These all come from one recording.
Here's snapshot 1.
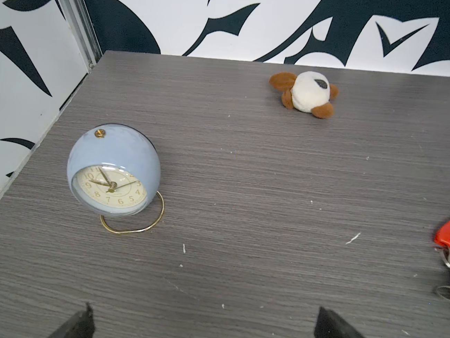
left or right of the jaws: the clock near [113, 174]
left
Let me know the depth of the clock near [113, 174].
approx. 21.1cm
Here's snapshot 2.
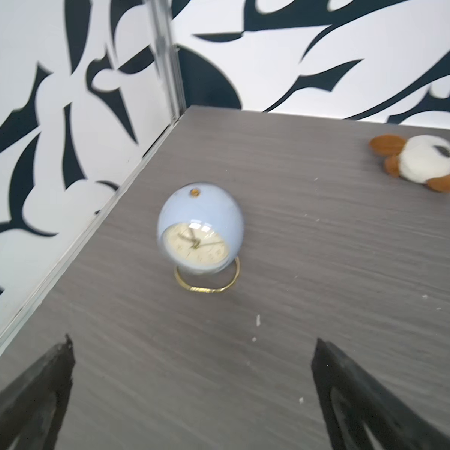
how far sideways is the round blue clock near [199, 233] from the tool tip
right by 1.1cm
